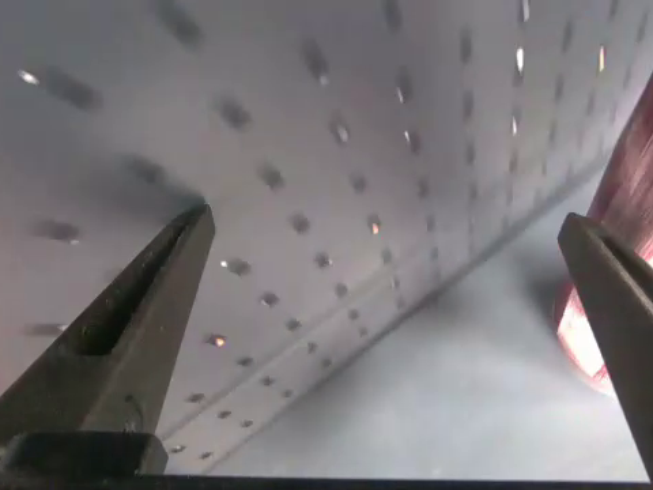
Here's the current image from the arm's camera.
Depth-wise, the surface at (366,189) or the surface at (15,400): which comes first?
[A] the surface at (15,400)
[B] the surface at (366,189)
[A]
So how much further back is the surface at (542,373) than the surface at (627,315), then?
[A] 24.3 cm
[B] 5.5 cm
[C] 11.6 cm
[C]
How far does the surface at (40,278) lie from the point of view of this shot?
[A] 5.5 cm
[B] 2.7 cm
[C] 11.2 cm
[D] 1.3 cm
[C]
